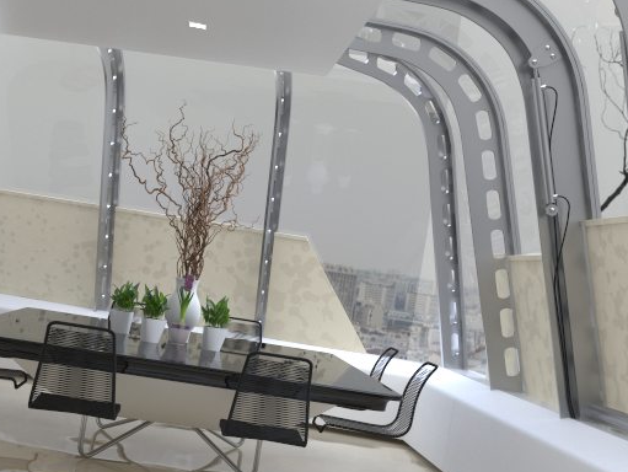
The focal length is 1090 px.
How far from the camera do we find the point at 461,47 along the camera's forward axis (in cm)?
802

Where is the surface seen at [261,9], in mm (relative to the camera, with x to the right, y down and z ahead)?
(-324, -1379, 6792)

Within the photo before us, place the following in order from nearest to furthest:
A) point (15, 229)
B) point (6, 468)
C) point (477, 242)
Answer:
1. point (6, 468)
2. point (477, 242)
3. point (15, 229)

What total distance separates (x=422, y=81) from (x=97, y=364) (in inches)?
179

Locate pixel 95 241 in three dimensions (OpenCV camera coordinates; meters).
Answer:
(-2.09, 0.06, 10.41)

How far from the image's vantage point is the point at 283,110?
9824 millimetres

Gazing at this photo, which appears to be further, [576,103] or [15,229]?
[15,229]

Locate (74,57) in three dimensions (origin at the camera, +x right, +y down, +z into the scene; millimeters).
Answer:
(-2175, -1613, 10024)

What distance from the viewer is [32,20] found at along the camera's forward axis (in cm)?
822

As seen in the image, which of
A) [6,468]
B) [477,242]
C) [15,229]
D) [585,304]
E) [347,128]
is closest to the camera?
[6,468]

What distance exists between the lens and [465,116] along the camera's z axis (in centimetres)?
817

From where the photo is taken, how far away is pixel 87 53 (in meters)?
9.97

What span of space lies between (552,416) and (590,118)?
1830 millimetres

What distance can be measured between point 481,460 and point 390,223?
10.6ft

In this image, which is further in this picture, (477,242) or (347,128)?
(347,128)

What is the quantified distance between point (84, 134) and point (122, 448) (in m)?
3.93

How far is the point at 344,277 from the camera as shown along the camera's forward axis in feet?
33.3

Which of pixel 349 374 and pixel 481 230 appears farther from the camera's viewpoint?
pixel 481 230

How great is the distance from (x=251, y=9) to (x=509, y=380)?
11.0 feet

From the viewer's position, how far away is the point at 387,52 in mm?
8107

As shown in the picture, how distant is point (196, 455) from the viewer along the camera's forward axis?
24.3 ft

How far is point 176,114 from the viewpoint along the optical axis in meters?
10.1

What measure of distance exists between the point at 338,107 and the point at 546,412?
3875mm
